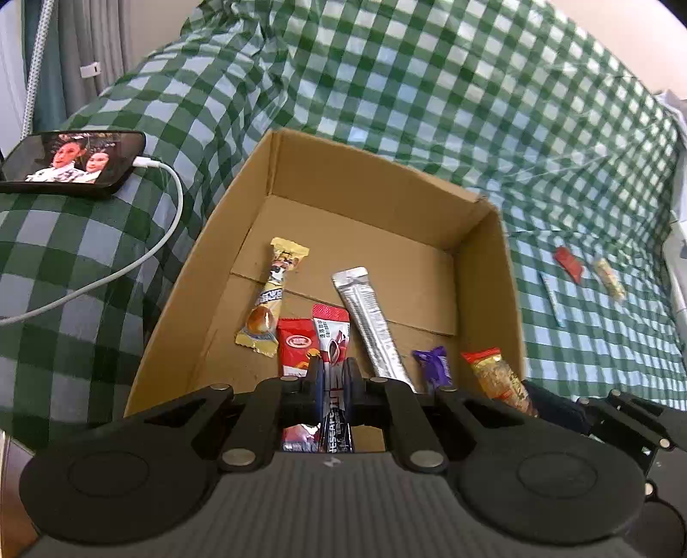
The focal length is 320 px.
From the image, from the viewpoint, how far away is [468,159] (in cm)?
56.6

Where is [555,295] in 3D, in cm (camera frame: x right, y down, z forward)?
(40.1, 1.6, 47.8)

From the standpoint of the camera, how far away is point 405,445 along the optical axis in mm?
63

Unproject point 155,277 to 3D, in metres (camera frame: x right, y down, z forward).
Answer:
(-0.163, -0.009, 0.259)

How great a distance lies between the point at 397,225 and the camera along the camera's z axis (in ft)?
1.338

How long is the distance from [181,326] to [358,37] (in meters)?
0.553

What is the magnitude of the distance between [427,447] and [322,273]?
304mm

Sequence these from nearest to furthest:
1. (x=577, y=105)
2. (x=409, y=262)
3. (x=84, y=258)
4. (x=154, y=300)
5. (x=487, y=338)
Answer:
(x=84, y=258) → (x=154, y=300) → (x=487, y=338) → (x=409, y=262) → (x=577, y=105)

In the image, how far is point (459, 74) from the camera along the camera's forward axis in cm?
47.6

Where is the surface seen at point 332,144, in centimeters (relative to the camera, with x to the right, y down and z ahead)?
(-0.2, -15.8, 33.1)

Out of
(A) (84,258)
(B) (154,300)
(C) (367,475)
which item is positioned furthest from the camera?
(B) (154,300)

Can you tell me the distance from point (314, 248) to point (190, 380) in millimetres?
203

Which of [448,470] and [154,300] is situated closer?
[448,470]

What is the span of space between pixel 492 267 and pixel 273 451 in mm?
332

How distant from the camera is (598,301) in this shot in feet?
1.637

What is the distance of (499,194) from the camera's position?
1.879ft

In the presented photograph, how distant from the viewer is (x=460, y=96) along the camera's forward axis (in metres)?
0.505

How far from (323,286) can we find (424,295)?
12.4 centimetres

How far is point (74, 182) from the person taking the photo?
0.178 m

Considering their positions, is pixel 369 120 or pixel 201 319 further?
pixel 369 120

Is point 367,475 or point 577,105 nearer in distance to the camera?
point 367,475

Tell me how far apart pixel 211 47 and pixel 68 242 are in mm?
389

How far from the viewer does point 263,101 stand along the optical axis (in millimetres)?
459
